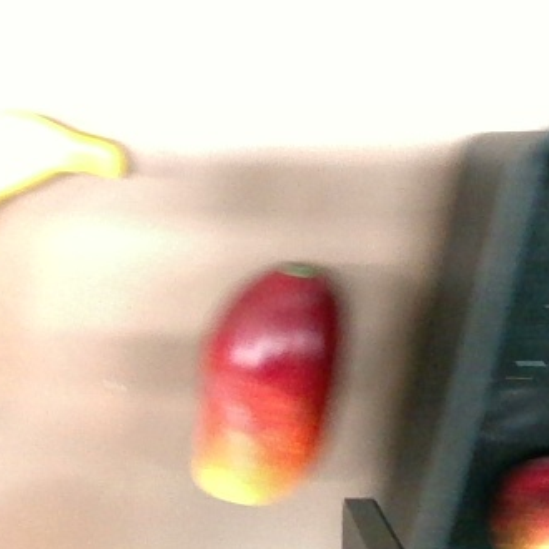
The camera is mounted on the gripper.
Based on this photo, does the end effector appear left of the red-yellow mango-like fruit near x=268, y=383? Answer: Yep.
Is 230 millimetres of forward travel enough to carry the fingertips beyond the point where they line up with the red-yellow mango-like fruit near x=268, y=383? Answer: Yep.
